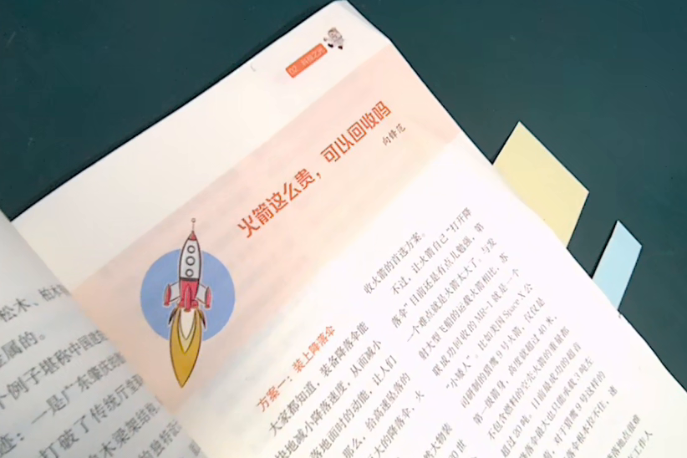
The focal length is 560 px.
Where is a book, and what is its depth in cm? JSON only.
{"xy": [278, 352], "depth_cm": 19.2}
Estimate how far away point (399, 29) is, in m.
0.260
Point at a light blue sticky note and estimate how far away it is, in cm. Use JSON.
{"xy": [613, 272], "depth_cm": 26.8}
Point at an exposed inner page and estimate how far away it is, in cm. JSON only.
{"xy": [373, 334], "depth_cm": 20.8}
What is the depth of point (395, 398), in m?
0.204
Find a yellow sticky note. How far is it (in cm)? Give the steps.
Position in the image: (529, 167)
Edges: (504, 146), (577, 219)
Size in pixels = sqrt((577 - 504)**2 + (219 - 146)**2) = 103 px
Real size ~ 4.9 cm
Distance = focal length * real size / size in pixels = 560 * 4.9 / 103 = 26.6 cm
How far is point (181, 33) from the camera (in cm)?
21.6
